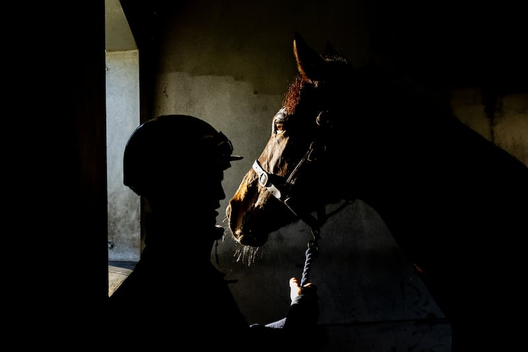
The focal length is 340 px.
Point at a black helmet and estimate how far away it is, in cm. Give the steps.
Pixel: (173, 149)
Opposite edges: (123, 161), (227, 139)
Span in pixels = √((227 - 123)² + (161 - 139)²) = 106 px
Actual span ≈ 28.0 cm
Depth = focal length · actual span / span in pixels = 340 · 28.0 / 106 = 89.8 cm
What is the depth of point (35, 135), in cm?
82.3
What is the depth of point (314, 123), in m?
1.31
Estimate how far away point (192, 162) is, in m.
0.87
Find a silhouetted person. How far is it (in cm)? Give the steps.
Pixel: (186, 247)
Opposite edges: (154, 119), (216, 349)
Span in pixels = √((216 - 154)² + (349 - 119)²) = 238 px
Actual span ≈ 58.8 cm
Depth = focal length · actual span / span in pixels = 340 · 58.8 / 238 = 84.0 cm
